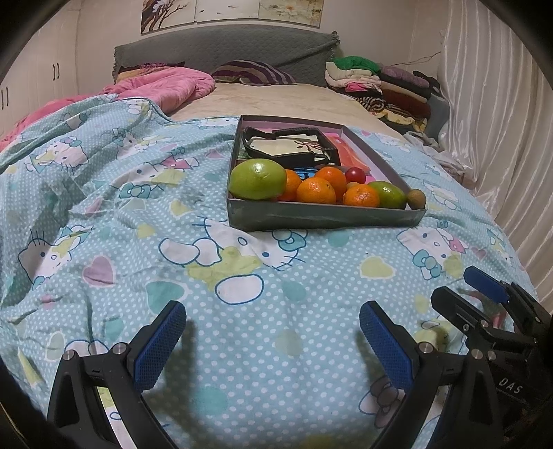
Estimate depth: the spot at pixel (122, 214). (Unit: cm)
17.5

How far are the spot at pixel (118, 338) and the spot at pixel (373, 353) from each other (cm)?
17.7

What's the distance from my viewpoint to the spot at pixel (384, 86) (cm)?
117.3

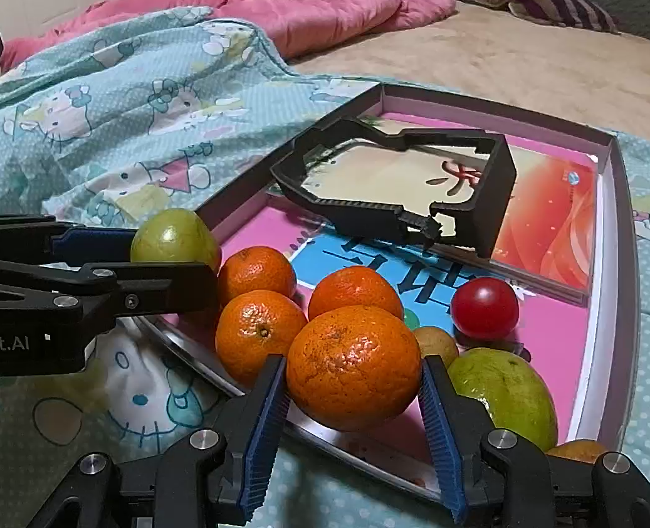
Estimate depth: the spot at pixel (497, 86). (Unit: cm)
42.0

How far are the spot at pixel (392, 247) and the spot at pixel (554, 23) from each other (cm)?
126.0

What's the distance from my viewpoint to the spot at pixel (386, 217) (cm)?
19.7

